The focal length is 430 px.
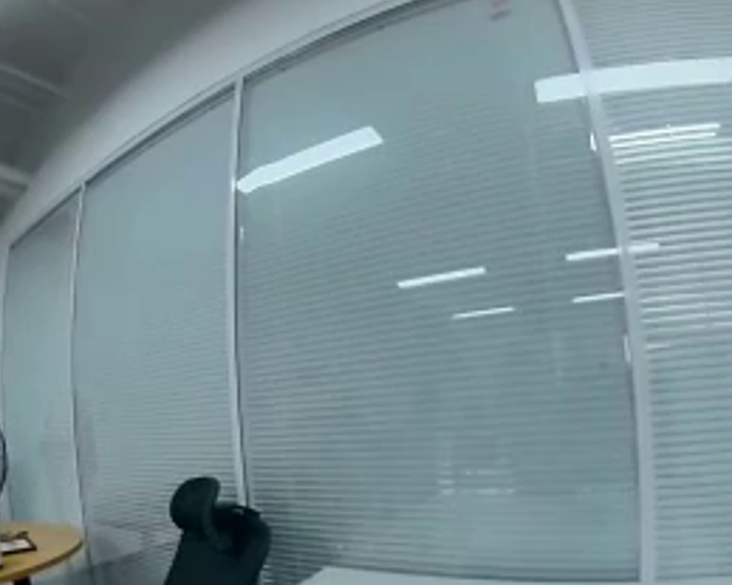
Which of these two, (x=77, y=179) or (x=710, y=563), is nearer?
(x=710, y=563)

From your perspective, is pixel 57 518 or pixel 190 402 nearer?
pixel 190 402

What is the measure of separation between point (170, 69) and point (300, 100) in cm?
92.6

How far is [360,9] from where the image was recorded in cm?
137.2

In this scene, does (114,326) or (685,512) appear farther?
(114,326)

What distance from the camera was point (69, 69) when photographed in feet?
8.713

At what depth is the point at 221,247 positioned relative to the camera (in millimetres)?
1417

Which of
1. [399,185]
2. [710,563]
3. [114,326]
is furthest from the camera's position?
[114,326]

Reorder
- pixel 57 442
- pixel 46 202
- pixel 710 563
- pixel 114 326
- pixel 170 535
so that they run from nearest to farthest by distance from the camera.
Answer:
pixel 710 563, pixel 170 535, pixel 114 326, pixel 57 442, pixel 46 202

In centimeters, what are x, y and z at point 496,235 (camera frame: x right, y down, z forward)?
(30.3, -14.0, 98.9)

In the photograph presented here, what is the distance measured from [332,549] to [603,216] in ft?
3.541

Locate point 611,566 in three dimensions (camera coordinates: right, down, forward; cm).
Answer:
(52.0, 56.7, 68.9)

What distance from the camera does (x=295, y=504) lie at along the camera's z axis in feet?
3.574

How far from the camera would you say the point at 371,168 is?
47.27 inches

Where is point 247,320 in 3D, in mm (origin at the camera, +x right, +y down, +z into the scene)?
(-364, 80, 1300)

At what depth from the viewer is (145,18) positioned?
7.216 ft

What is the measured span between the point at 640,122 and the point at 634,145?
65 mm

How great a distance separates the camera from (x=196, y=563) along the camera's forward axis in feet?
3.338

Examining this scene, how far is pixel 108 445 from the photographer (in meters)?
1.571

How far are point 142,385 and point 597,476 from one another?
1.532 m

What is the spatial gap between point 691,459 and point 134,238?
1998 millimetres

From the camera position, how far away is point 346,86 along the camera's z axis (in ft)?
4.338

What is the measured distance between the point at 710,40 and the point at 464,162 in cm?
72.3
